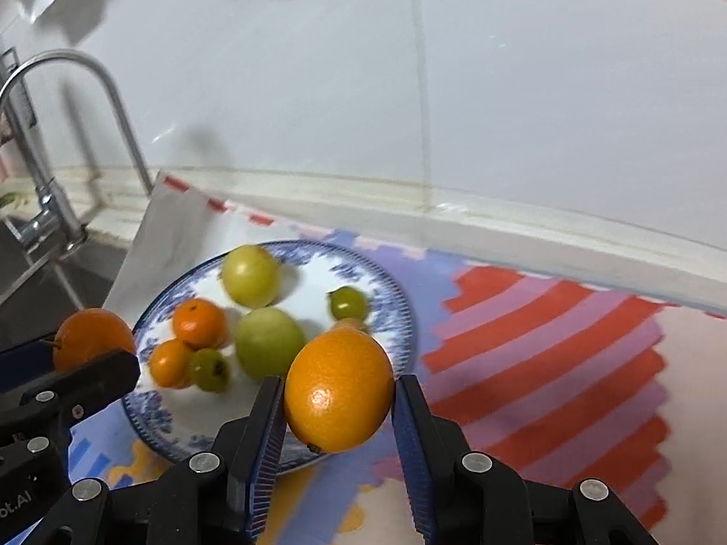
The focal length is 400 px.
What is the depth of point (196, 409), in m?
0.250
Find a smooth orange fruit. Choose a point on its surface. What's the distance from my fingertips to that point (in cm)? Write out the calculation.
Where the fingertips would meet: pixel (342, 389), depth ~ 12.9 cm
Smooth orange fruit: pixel (341, 378), depth ~ 10.6 cm
Forward = object depth - fingertip depth = 10.6 - 12.9 = -2.3 cm
Right of the fingertips ~ 0.0 cm
Down from the fingertips ~ -1.0 cm
Total distance = sqrt(forward**2 + right**2 + down**2) = sqrt((-2.3)**2 + 0.0**2 + (-1.0)**2) = 2.5 cm
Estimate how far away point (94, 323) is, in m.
0.151
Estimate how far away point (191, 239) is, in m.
0.366
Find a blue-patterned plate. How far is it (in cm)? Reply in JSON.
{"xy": [178, 423], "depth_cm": 23.9}
